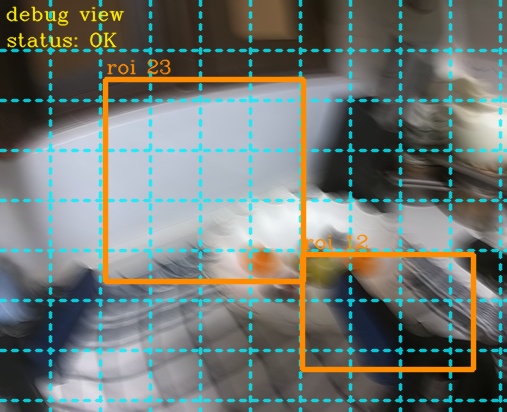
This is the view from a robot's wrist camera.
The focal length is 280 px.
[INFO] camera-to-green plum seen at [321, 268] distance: 36 cm.
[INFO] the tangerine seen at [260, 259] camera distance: 39 cm.
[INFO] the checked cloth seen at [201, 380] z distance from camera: 26 cm.
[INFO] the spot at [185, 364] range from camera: 28 cm.
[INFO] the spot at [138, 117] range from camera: 36 cm.
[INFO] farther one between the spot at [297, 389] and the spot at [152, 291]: The spot at [152, 291].
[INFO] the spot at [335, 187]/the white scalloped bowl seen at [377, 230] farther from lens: The spot at [335, 187].
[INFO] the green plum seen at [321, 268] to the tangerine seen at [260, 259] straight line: 9 cm.
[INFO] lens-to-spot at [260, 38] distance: 48 cm.
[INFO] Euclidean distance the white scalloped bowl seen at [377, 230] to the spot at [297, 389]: 26 cm.
